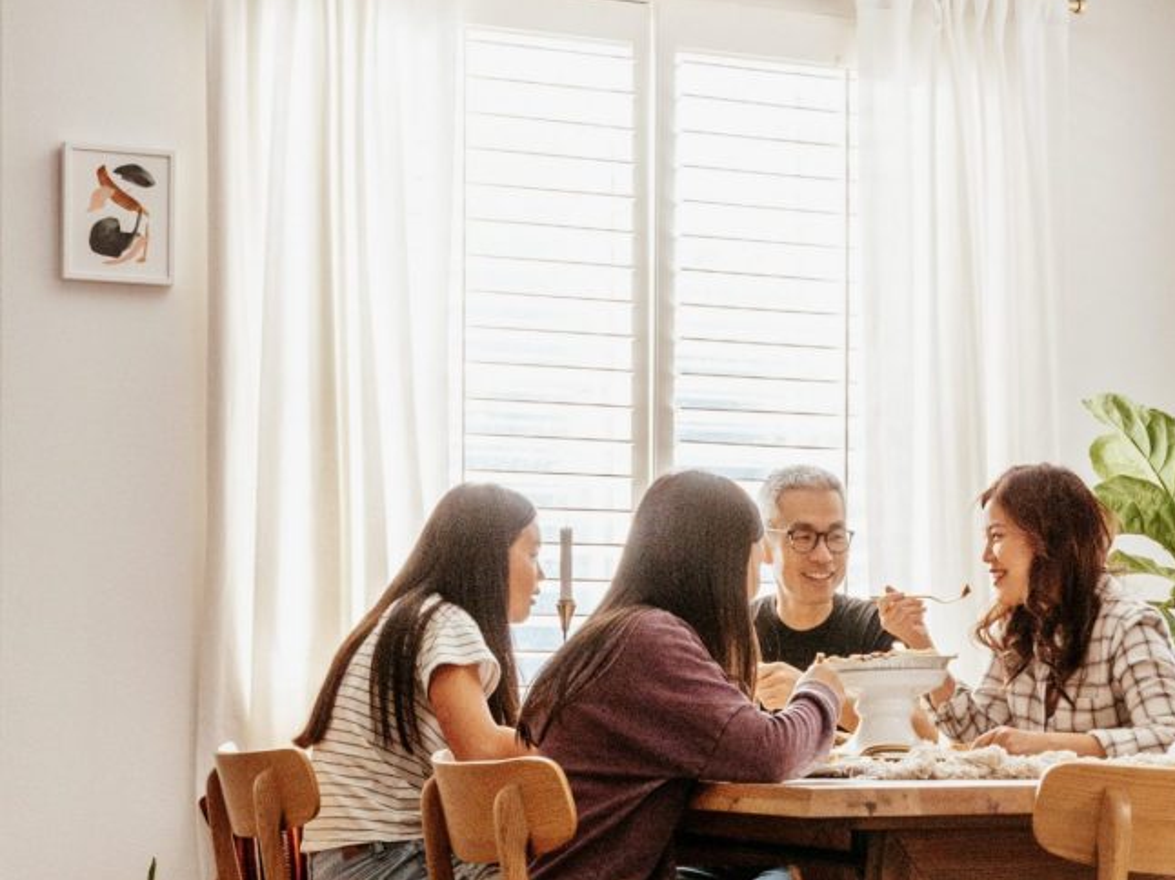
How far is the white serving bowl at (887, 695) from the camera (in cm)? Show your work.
Endpoints: (826, 660), (949, 660)
Actual size ≈ 17.8 cm
Size in pixels = 949 − 826 = 123 px
Focal length ≈ 2300 px
Distance = focal length × actual size ÷ size in pixels = 2300 × 17.8 ÷ 123 = 332.8 cm
